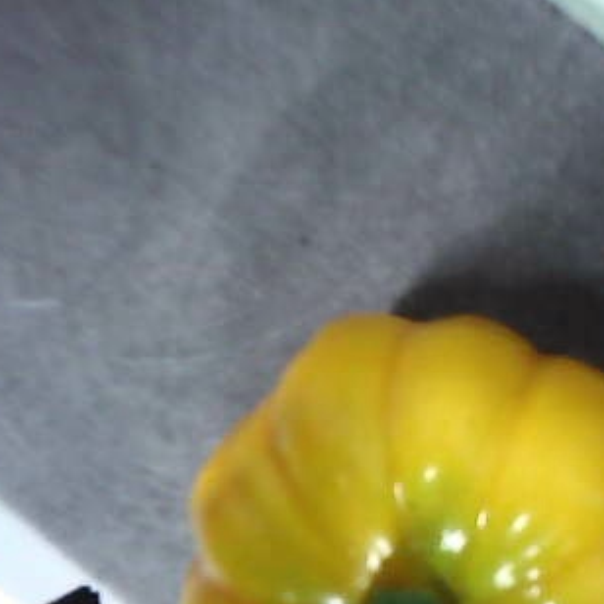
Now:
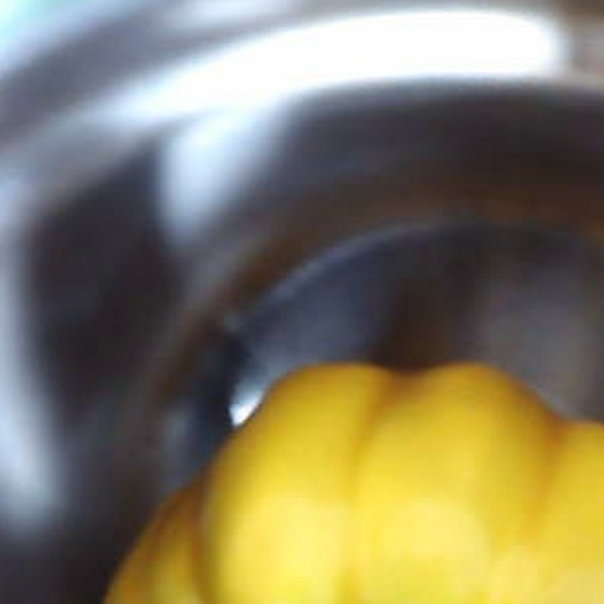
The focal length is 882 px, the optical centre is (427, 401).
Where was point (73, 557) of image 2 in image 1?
out of view
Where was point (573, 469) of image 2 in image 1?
moved
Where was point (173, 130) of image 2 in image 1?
out of view
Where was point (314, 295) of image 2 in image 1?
out of view
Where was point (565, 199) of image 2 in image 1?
out of view
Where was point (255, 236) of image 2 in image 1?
out of view
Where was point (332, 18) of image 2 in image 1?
out of view
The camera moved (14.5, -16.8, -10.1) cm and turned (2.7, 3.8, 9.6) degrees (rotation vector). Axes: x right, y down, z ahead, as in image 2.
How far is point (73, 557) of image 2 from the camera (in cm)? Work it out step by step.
In image 1: out of view, so can't triangulate
Depth ~ 13.7 cm
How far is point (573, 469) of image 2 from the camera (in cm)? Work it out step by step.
In image 1: it moved, so can't triangulate
Depth ~ 8.5 cm
